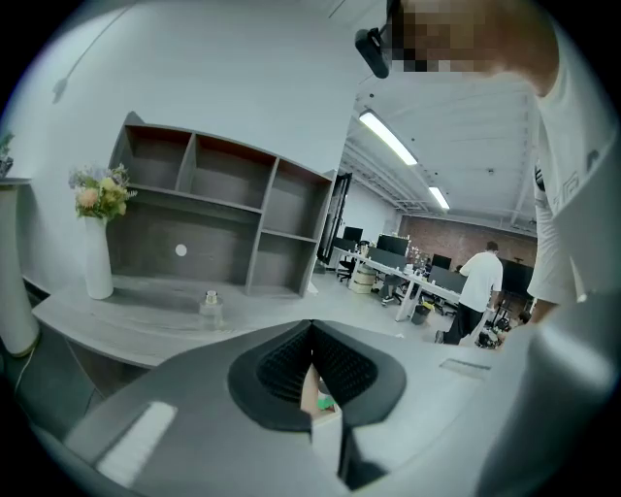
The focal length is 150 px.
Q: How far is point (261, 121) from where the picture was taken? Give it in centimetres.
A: approx. 50.5 cm
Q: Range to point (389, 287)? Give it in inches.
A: approx. 96.2 in
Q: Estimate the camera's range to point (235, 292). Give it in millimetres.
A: approx. 535 mm
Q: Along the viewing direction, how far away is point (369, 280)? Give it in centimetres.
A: approx. 288.0 cm
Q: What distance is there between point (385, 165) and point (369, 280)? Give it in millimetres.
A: approx. 2461 mm
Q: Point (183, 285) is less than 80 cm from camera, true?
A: yep
